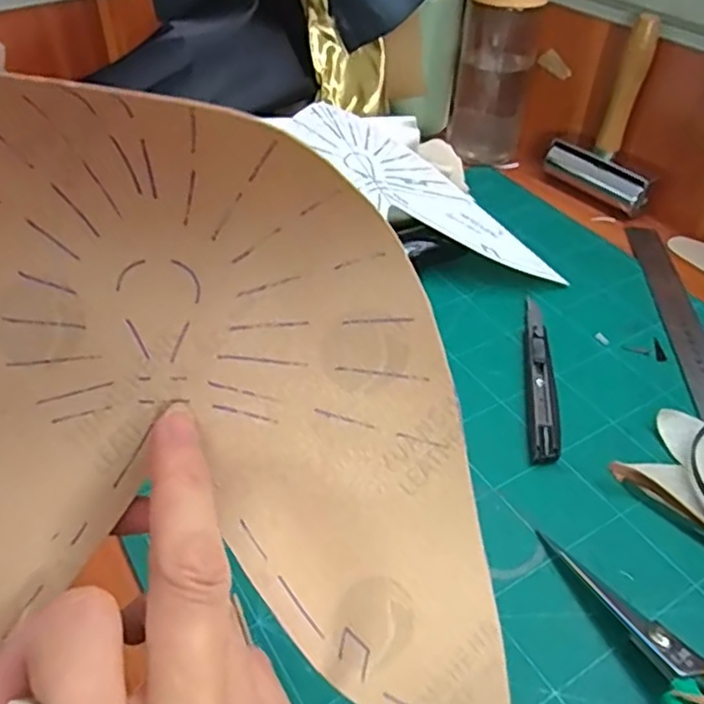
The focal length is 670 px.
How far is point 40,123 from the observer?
17.5 centimetres

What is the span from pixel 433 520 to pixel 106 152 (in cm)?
14.7

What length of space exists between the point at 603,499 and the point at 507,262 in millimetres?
207

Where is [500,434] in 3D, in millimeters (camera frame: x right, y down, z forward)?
(93, 52, 416)

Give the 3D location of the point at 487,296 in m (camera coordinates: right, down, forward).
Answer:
(0.105, -0.043, 0.518)

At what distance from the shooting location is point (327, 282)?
0.20 m

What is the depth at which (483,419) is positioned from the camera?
42.3 cm

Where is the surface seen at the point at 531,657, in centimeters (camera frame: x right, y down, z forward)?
(8.5, 14.5, 31.5)

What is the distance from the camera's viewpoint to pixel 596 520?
37.1cm

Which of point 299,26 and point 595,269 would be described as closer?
point 595,269

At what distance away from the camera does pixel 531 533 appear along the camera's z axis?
36.5 centimetres

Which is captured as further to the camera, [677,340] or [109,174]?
[677,340]

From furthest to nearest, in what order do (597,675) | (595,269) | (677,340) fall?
(595,269), (677,340), (597,675)

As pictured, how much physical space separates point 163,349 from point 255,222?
0.05 m

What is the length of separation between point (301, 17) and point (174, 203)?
520 mm

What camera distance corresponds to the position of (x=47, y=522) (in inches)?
8.03

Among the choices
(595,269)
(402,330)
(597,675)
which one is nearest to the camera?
(402,330)

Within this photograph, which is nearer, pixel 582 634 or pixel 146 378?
pixel 146 378

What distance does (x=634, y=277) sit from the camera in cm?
53.8

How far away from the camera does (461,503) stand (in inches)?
8.51

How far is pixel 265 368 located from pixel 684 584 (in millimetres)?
269

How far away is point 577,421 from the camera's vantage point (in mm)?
424

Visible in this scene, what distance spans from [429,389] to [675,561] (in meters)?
0.23
